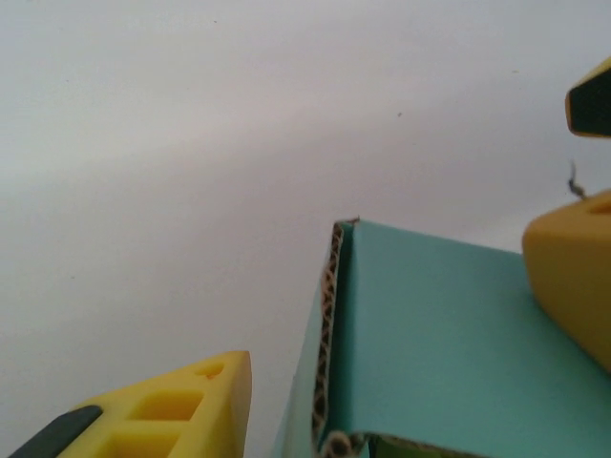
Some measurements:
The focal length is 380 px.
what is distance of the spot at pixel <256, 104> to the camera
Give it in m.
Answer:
~0.235 metres
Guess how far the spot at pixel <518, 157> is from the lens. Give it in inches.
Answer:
~9.4 inches
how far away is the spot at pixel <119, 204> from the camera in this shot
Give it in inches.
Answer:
~7.0 inches
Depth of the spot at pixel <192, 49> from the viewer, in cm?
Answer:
~26.1 centimetres
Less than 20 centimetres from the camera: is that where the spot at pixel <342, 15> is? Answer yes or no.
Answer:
no
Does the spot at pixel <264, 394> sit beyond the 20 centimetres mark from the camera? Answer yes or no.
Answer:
no
